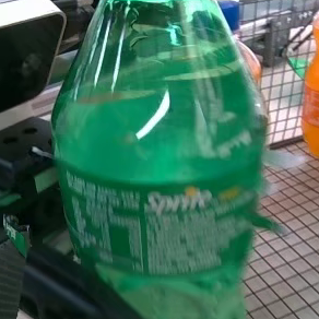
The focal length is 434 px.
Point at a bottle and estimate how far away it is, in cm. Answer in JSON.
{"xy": [158, 202], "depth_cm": 11.5}
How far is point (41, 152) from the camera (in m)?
0.161
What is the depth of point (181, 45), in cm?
10.9
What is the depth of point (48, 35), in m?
0.149
